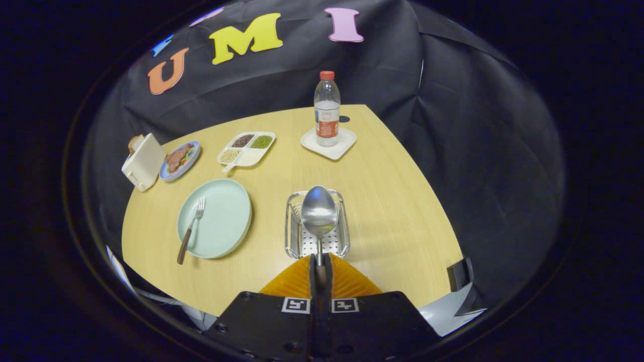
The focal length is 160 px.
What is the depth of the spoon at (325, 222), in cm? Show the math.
True size ~ 3.3 cm
Opposite edges: (306, 229), (338, 218)
Apparent size = sqrt((338 - 306)**2 + (229 - 218)**2) = 34 px
Distance = focal length * true size / apparent size = 160 * 3.3 / 34 = 15.5 cm
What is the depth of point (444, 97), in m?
0.516
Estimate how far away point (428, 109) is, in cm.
65.0
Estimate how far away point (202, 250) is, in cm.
22.3
